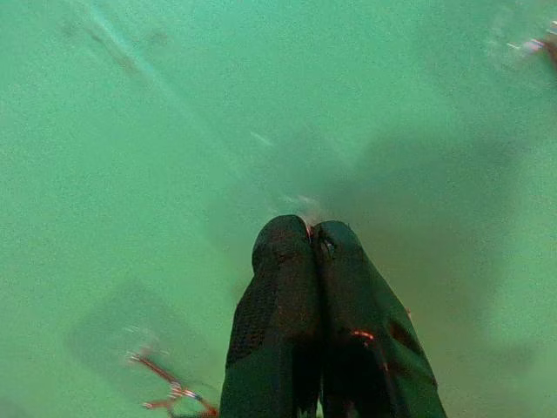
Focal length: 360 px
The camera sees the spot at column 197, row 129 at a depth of 11.0cm.
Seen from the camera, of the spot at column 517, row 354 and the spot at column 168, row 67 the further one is the spot at column 517, row 354.
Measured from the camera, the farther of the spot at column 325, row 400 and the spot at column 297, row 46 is the spot at column 297, row 46.
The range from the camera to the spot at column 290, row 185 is 11.4cm.
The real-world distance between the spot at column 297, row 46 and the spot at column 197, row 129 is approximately 3.9cm.
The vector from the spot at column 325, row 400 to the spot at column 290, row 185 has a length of 6.5cm.
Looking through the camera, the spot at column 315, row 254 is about 8.2cm away.
